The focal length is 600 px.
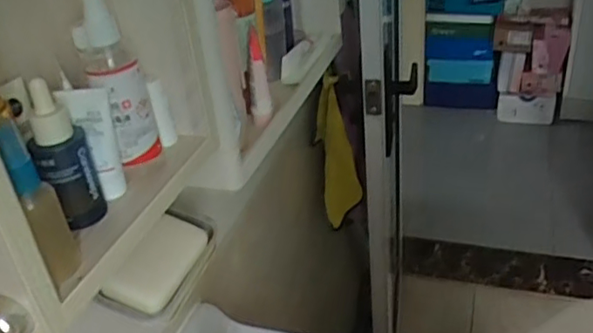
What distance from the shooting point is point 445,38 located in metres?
2.211

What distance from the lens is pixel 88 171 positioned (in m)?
0.397

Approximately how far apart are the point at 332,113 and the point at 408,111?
130.5 cm

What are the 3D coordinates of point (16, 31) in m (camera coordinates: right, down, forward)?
(-0.195, -0.094, 0.418)

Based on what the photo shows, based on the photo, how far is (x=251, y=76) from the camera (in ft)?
2.129

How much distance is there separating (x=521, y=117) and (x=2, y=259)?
6.967 feet

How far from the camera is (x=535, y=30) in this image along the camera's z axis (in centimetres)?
191.2

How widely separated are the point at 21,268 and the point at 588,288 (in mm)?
1555

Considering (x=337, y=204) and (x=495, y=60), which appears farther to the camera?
(x=495, y=60)

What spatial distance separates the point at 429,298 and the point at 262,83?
1.155 m

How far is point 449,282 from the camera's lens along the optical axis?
1.677m

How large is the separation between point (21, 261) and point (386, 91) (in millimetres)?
643

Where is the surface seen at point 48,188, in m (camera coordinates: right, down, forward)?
(-0.143, 0.013, 0.348)

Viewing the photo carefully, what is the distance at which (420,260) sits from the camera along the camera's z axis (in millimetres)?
1727

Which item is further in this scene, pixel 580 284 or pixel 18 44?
pixel 580 284

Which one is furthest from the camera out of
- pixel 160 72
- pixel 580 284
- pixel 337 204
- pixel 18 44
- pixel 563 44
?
pixel 563 44

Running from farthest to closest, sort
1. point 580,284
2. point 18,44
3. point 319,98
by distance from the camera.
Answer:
point 580,284 → point 319,98 → point 18,44

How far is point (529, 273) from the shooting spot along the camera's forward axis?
165.5 cm

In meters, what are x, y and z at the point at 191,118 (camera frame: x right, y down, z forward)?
(-0.088, -0.040, 0.505)

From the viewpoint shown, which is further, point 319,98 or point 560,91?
point 560,91

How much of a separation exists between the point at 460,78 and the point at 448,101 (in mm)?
170

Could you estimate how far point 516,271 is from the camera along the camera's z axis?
5.494ft

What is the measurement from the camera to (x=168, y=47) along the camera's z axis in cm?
47.0
